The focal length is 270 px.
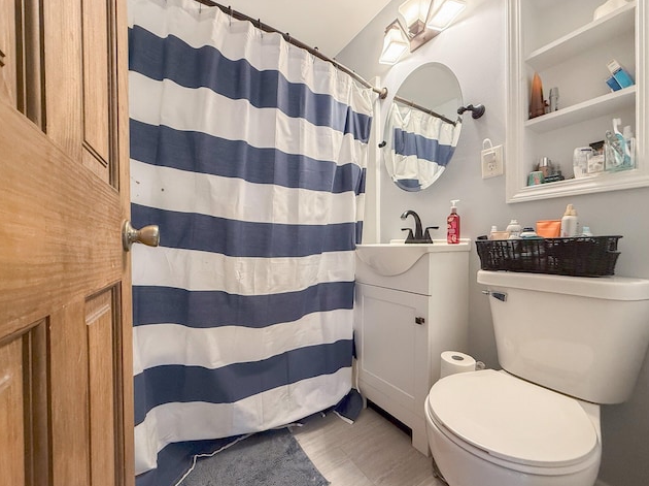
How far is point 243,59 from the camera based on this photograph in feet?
3.93

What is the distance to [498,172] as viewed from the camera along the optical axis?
117 centimetres

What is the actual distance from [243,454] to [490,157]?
67.6 inches

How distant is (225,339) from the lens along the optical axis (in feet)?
3.85

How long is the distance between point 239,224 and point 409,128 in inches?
45.1

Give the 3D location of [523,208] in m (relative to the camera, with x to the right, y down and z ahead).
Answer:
(0.83, -0.14, 1.11)

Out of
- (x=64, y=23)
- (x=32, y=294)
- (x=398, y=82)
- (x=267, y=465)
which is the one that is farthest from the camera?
(x=398, y=82)

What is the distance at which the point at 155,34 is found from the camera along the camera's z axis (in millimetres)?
1023

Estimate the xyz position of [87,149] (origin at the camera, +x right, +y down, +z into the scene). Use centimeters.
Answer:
(-34, -14, 39)

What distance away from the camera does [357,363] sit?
152cm

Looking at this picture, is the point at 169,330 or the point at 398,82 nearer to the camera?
the point at 169,330

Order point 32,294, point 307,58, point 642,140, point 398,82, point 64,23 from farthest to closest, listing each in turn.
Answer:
point 398,82
point 307,58
point 642,140
point 64,23
point 32,294

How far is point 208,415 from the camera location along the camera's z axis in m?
1.15

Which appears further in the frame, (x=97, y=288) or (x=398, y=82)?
(x=398, y=82)

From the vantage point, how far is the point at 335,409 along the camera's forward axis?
4.79 ft

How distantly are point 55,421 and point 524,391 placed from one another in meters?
1.08

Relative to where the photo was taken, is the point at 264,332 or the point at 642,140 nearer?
the point at 642,140

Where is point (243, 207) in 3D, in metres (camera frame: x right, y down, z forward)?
(-0.36, -0.16, 1.20)

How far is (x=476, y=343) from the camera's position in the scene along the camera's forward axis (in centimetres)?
124

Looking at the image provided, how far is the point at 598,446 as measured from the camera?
0.62m

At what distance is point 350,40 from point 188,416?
2485 mm

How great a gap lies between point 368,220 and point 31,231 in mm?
1676

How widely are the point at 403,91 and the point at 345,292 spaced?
4.11ft
